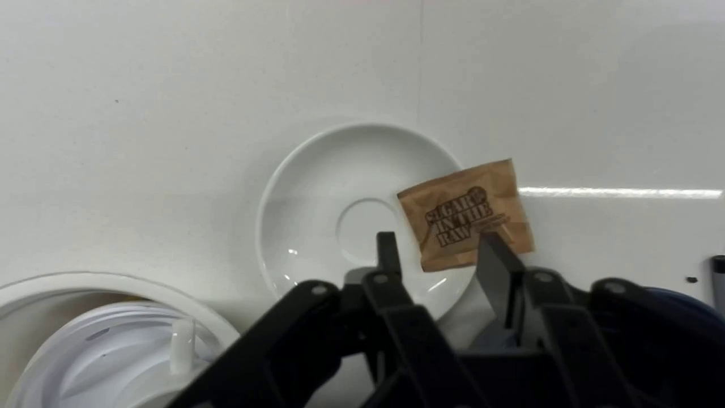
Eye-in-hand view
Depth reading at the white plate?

22.9 cm.

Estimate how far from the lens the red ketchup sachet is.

No red ketchup sachet in this image.

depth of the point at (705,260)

26.6 cm.

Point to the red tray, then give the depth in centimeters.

Not found.

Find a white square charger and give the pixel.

Not in view.

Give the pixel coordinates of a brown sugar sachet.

(470,215)

